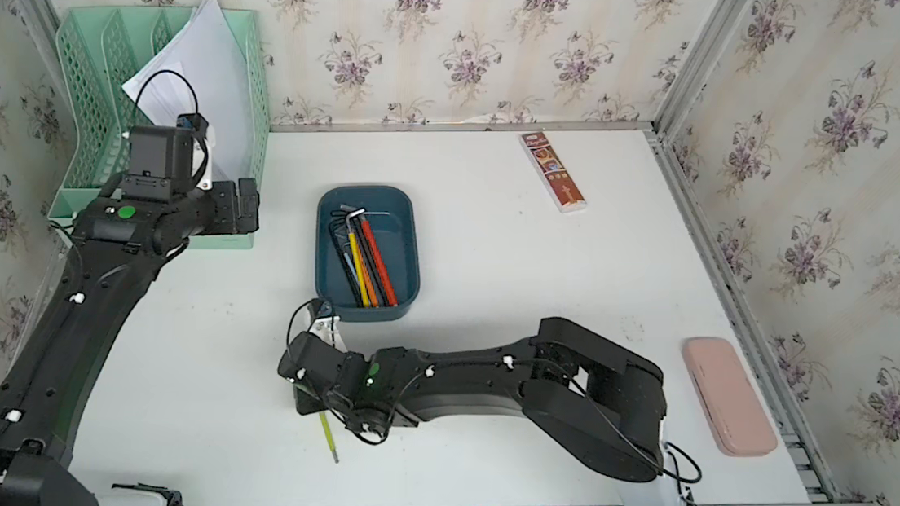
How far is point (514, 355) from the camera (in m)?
0.53
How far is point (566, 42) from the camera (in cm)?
113.8
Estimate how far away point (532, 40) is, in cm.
113.3
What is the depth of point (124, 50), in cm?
107.5
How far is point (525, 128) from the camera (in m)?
1.27
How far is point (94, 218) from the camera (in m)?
0.54
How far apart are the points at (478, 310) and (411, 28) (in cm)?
52.3
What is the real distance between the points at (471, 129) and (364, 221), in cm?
34.4
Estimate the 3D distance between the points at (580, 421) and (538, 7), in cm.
80.7
